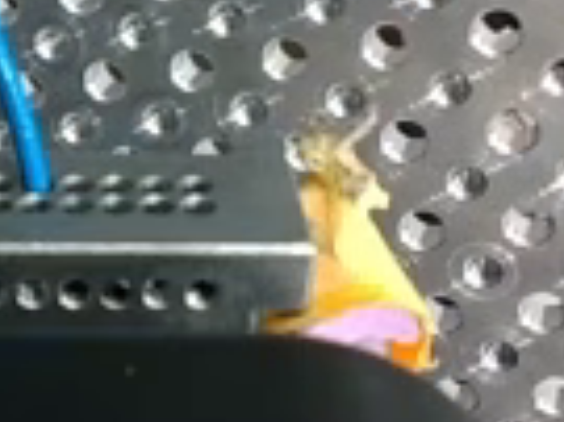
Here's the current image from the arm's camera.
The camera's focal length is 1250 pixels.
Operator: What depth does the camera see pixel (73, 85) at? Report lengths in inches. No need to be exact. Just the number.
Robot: 10
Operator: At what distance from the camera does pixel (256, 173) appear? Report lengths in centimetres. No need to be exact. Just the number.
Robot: 12
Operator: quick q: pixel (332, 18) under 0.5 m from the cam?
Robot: yes
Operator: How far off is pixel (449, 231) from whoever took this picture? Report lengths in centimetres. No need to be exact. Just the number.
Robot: 26
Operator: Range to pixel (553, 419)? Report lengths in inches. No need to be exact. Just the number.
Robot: 11
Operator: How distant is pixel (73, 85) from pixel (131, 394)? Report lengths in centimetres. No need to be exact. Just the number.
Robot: 19
